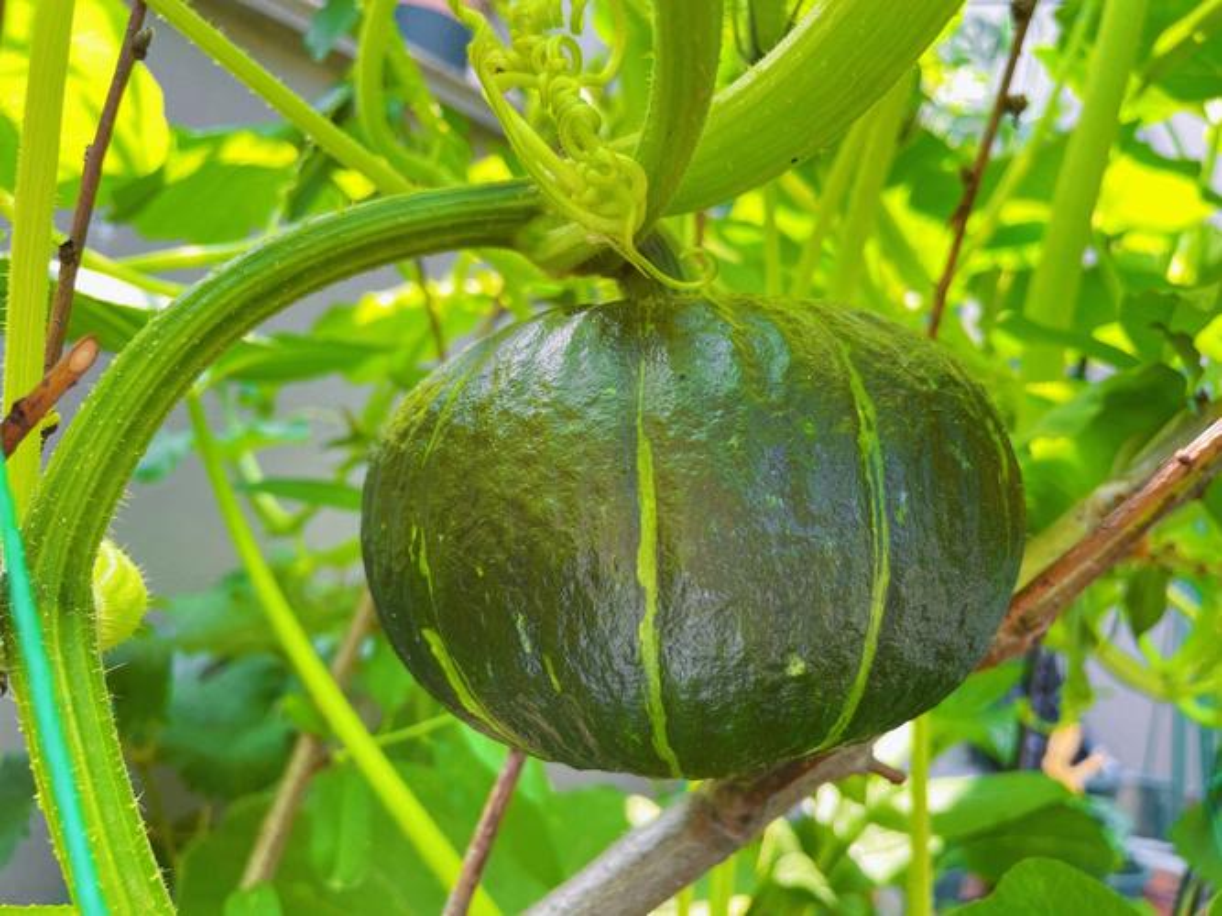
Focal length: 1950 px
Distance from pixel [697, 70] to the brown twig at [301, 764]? I get 0.412 m.
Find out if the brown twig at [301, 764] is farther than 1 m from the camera No
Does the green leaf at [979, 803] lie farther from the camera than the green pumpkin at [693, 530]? Yes
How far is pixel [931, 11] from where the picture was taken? Estimated at 0.448 m.
